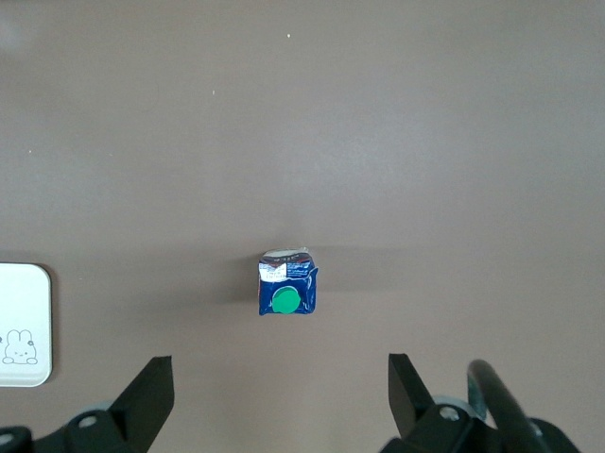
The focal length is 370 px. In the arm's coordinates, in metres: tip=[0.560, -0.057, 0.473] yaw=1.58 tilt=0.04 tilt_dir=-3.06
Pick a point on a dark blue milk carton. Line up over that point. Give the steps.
Dark blue milk carton: at (286, 269)
Spot straight below the gripper: (296, 241)
Error right in the image ≈ -0.009 m
Error up in the image ≈ -0.012 m
Image right, in the arm's axes = (cos(yaw), sin(yaw)) = (cos(1.58), sin(1.58)) = (-0.009, 1.000)
Image up, in the arm's axes = (-sin(yaw), cos(yaw)) = (-1.000, -0.009)
Move = error right × image right + error up × image up = -0.009 × (-0.009, 1.000) + (-0.012) × (-1.000, -0.009) = (0.012, -0.009) m
Goal = tip + move = (0.560, -0.057) + (0.012, -0.009) = (0.572, -0.066) m
Length of the move = √(0.012² + (-0.009)²) = 0.015 m
Already lined up (within 0.02 m)? 0.015 < 0.02, so yes
